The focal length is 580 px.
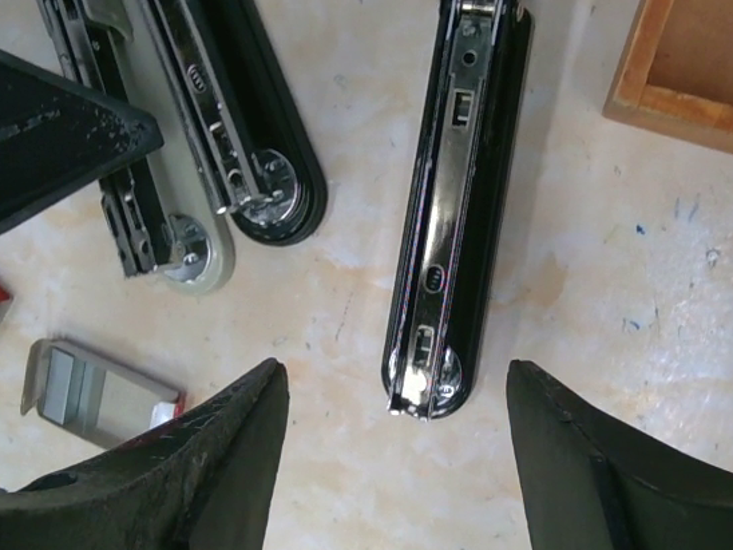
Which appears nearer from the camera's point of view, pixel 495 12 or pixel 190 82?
pixel 495 12

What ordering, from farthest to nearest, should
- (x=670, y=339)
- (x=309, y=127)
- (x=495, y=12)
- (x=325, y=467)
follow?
(x=325, y=467)
(x=309, y=127)
(x=670, y=339)
(x=495, y=12)

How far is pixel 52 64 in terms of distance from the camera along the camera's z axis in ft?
0.858

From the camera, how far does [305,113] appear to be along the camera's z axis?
22.8cm

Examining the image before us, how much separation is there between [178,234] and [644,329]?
0.187 meters

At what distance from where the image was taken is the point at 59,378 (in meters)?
0.289

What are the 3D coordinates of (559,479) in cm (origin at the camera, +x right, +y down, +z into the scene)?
(3.3, 3.5, 9.6)

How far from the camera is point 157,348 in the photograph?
0.270 m

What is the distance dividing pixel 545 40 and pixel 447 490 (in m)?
0.177

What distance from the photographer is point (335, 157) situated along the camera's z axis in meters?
0.227

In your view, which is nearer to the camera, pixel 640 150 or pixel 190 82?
pixel 640 150

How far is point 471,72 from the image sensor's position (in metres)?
0.180

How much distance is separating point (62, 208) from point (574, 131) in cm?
22.4

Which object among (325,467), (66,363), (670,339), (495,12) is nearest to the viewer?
(495,12)

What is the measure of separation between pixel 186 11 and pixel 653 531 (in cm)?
21.3

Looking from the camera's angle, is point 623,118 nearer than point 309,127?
Yes

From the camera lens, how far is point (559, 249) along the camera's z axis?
0.674ft

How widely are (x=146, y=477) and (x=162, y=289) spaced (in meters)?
0.198

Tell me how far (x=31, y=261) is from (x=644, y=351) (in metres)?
0.273

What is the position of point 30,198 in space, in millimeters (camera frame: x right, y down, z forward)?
(-103, -23, 186)

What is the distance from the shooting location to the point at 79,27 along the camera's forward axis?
0.735ft

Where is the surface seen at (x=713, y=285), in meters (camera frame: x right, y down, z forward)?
(0.121, 0.004, 0.190)

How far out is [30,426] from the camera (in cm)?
30.5
